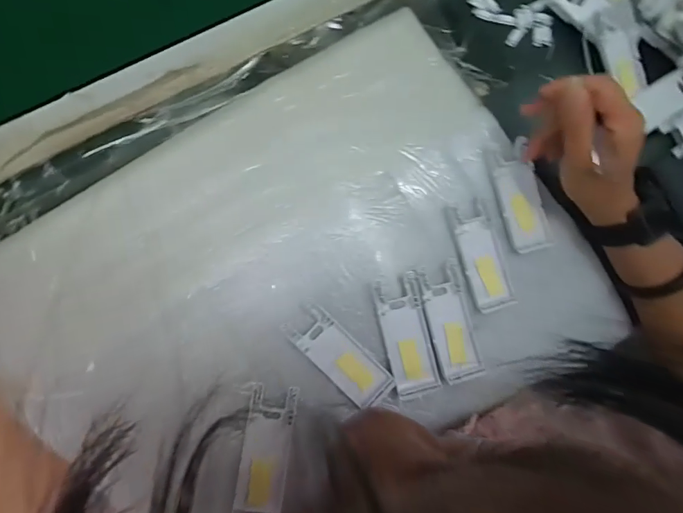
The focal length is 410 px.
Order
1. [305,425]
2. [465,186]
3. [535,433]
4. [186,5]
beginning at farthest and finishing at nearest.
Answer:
1. [186,5]
2. [465,186]
3. [305,425]
4. [535,433]

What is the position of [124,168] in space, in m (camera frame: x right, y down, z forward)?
(-0.187, -0.076, 0.352)

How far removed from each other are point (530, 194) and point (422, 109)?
0.130 m

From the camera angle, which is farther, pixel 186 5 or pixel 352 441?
pixel 186 5

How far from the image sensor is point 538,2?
0.421 m

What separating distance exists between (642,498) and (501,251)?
0.674 ft

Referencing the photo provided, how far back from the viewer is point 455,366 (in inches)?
14.32

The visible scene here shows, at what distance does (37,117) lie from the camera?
34.7 cm

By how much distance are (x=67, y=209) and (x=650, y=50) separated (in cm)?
57.9

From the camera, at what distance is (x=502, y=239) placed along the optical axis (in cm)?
38.5

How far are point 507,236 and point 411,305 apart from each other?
0.377 ft

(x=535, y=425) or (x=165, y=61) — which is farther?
(x=165, y=61)

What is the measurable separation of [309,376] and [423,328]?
108mm

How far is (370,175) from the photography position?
37.7 centimetres

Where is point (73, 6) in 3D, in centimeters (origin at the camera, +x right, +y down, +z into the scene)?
(-41.6, -38.8, 63.6)

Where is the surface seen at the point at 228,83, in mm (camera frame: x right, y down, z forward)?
(-101, -154, 364)

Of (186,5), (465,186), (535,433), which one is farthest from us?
(186,5)

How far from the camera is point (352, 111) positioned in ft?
1.211

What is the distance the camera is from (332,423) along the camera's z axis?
350mm

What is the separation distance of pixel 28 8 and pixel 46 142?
16.71 inches

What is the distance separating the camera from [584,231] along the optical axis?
1.278 feet

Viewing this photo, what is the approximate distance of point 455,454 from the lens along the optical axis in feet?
1.068

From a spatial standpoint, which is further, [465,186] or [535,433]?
[465,186]
